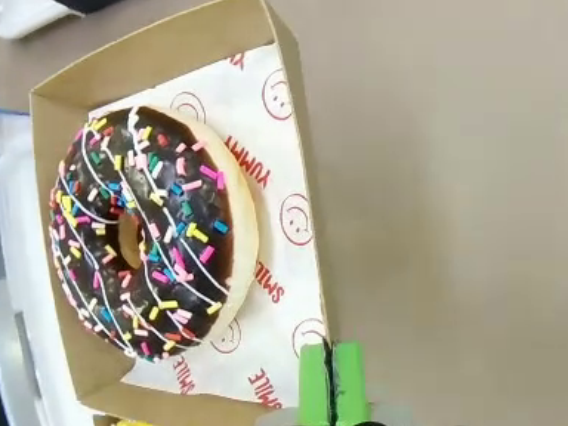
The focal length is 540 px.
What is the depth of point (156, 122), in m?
0.17
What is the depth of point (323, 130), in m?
0.41
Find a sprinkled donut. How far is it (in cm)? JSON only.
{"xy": [148, 169], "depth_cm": 16.8}
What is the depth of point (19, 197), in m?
0.36
